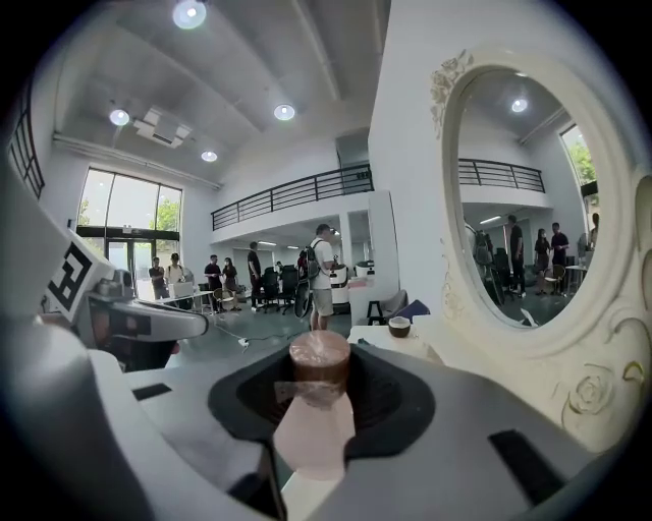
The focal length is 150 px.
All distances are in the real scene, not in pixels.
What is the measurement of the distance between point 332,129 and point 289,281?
4550 mm

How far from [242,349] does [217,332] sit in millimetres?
1026

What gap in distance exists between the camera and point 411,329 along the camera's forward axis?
0.59 metres

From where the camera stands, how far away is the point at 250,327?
2619 mm

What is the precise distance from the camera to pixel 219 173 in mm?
4964

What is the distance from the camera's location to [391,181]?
1422mm

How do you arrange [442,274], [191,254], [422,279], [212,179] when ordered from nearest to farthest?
[442,274], [422,279], [191,254], [212,179]

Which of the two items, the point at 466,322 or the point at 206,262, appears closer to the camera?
the point at 466,322

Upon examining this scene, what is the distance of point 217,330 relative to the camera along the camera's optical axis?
2456 mm

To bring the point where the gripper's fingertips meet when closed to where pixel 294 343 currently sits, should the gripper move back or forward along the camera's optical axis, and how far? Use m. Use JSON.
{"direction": "back", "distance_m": 0.021}

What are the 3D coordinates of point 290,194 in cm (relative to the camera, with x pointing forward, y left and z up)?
(416.0, 104.5, 198.2)

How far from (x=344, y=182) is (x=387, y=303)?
3.48 meters

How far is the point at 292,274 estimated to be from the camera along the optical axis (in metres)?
3.67

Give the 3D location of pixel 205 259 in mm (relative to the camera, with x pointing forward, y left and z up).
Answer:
(4701, 4380, 127)

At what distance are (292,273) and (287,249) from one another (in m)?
2.25

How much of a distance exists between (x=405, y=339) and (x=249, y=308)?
421.8 centimetres

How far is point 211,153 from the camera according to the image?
3.61 meters

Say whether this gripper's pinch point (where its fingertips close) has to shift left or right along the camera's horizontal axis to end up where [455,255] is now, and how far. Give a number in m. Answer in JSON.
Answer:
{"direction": "right", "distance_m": 0.416}

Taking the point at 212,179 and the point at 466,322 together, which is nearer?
the point at 466,322

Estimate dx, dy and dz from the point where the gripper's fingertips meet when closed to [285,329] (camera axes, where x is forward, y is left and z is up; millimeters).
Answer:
(2378, 704, -1079)

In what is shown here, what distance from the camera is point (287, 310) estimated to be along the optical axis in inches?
138.96

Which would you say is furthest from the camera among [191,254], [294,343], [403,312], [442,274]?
[191,254]

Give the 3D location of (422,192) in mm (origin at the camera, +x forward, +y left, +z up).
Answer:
(685, -494, 368)

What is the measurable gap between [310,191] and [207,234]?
164.39 inches

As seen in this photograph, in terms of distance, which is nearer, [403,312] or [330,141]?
[403,312]

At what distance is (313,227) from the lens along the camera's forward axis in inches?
178.44

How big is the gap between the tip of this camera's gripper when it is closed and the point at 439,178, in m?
0.62
